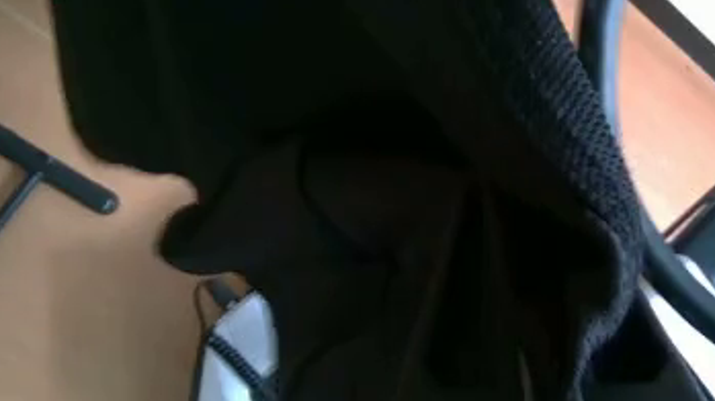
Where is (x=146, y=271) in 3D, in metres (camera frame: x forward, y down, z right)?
(1.221, 0.123, -0.354)

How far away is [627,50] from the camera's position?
1.462 metres

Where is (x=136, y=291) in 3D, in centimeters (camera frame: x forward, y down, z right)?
(121.7, 15.7, -36.9)

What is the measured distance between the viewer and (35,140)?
120.7cm

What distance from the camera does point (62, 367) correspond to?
1.183 meters

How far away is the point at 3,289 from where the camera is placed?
1176 mm

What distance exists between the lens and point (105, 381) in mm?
1194

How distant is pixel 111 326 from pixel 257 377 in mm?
352

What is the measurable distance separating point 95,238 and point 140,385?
0.261m

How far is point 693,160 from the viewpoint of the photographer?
144.0 centimetres

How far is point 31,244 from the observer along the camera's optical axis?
119.1cm

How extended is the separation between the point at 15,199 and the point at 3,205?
2.4 centimetres

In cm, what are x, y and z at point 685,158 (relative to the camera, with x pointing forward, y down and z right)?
(143.8, -9.7, 74.5)

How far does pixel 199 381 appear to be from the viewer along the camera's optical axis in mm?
985

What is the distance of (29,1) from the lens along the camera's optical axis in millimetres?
1225
